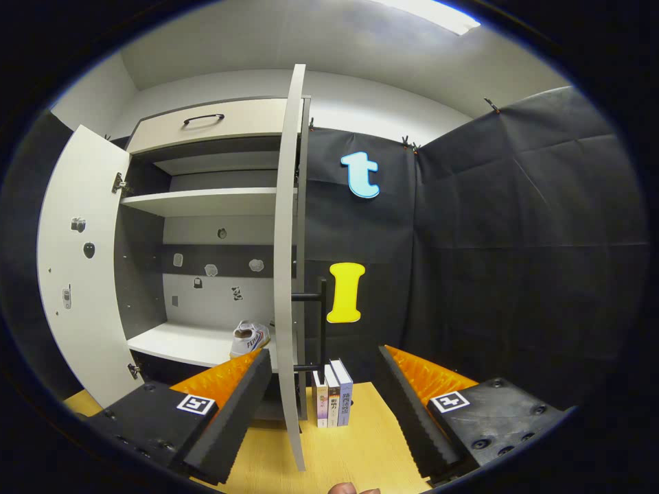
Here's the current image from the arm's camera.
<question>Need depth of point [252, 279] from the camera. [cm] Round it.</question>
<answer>The camera is 70 cm from point [252, 279].</answer>
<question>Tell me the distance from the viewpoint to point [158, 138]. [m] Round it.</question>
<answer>0.38 m or so.</answer>
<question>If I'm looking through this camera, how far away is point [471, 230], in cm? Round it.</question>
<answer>It's roughly 77 cm from the lens.</answer>
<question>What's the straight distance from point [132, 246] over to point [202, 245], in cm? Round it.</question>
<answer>~27 cm</answer>
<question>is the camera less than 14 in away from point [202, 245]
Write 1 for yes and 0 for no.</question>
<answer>0</answer>
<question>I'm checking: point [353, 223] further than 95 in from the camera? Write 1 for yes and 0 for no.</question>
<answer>0</answer>
